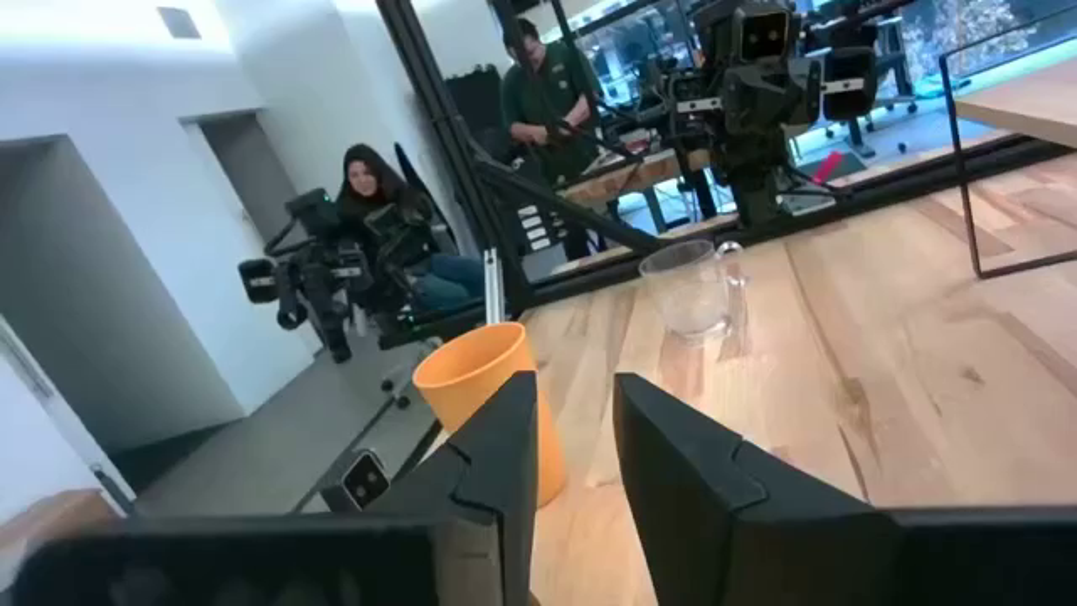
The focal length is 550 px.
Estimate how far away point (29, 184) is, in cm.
305.4
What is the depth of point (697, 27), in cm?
56.5
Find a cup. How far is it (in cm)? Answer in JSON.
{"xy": [682, 271], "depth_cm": 53.0}
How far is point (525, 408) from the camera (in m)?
0.09
